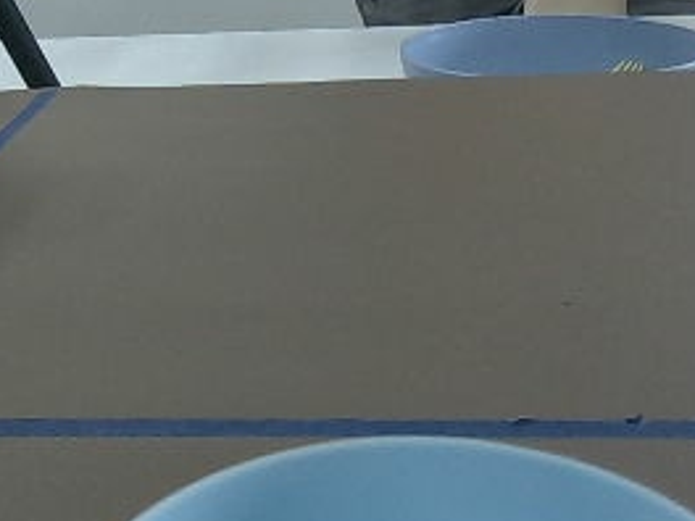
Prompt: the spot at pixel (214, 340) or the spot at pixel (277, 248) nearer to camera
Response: The spot at pixel (214, 340).

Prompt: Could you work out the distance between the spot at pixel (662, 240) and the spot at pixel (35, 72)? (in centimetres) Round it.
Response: About 59 cm.

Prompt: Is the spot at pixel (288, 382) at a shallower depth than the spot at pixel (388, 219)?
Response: Yep.

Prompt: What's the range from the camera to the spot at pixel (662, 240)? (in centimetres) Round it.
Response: About 46 cm.

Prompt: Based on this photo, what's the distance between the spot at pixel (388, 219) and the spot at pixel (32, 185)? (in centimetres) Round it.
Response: About 17 cm.

